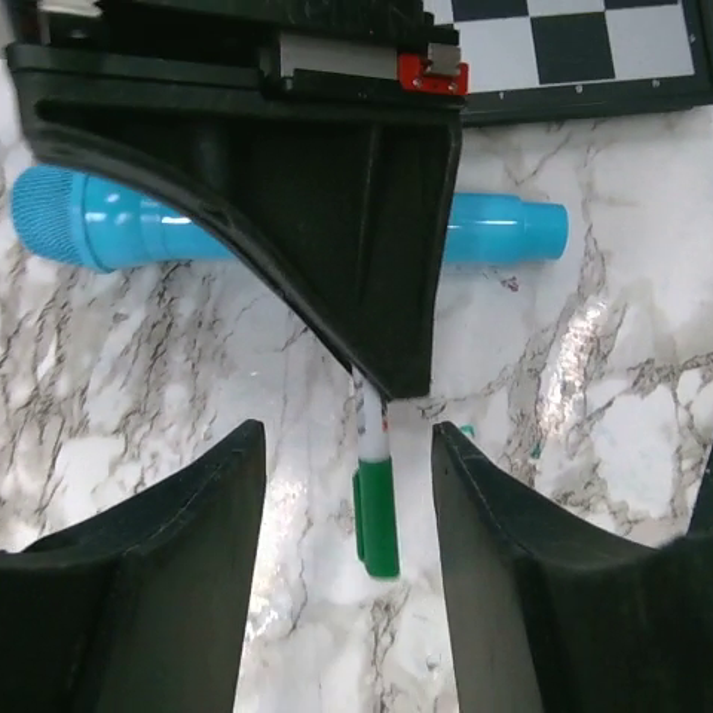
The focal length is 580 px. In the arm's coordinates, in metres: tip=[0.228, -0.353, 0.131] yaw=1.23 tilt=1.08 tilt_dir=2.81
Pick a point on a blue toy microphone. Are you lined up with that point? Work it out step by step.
Blue toy microphone: at (75, 219)
Going straight down, the gripper lands at: (355, 445)
Gap right in the image ≈ -0.114 m
Gap up in the image ≈ 0.092 m
Image right, in the arm's axes = (cos(yaw), sin(yaw)) = (cos(1.23), sin(1.23)) = (0.334, 0.942)
Image up, in the arm's axes = (-sin(yaw), cos(yaw)) = (-0.942, 0.334)
Move = gap right × image right + gap up × image up = -0.114 × (0.334, 0.942) + 0.092 × (-0.942, 0.334) = (-0.125, -0.077) m
Target = tip + move = (0.228, -0.353) + (-0.125, -0.077) = (0.103, -0.430) m
Distance to move = √((-0.125)² + (-0.077)²) = 0.147 m
Lined up (within 0.02 m)? 0.147 ≥ 0.02, so no
